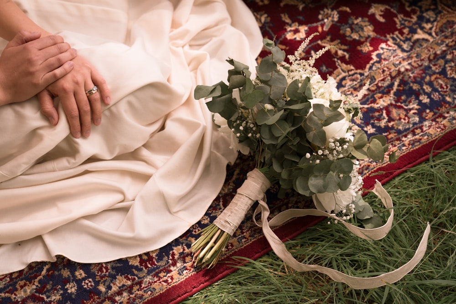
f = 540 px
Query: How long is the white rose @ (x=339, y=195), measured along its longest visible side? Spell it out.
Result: nine centimetres
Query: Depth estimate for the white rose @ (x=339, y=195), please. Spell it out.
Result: ninety centimetres
